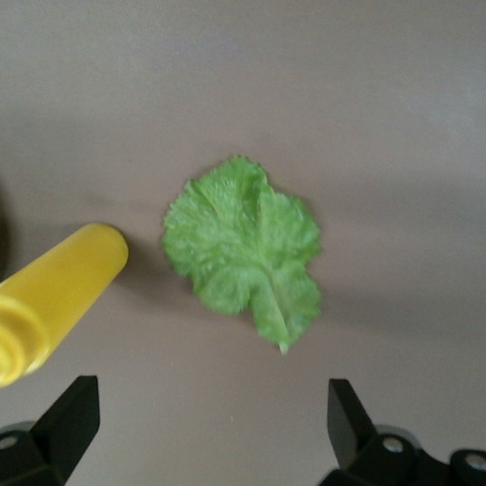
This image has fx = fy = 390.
Should I tell a person facing the camera to turn to their left from the yellow squeeze bottle at [7, 333] to find the leaf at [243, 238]?
A. no
B. yes
Answer: B
A gripper sweeps horizontally across the image from the right edge to the left edge. Which does it pass first, the yellow squeeze bottle at [7, 333] or the leaf?
A. the yellow squeeze bottle
B. the leaf
Answer: B
If someone wrongly assumed the leaf and the yellow squeeze bottle at [7, 333] were equally far from the camera, would they underestimate or overestimate how big the yellow squeeze bottle at [7, 333] is compared with the leaf?
A. overestimate
B. underestimate
Answer: A
